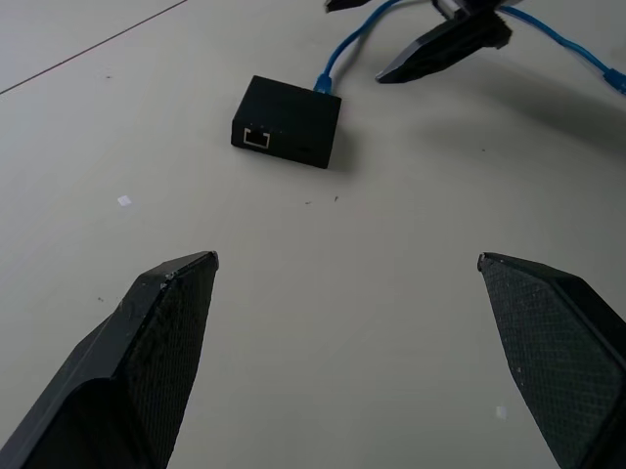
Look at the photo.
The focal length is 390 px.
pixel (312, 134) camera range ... 222 mm
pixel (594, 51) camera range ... 352 mm
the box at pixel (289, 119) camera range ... 224 mm
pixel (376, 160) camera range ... 244 mm
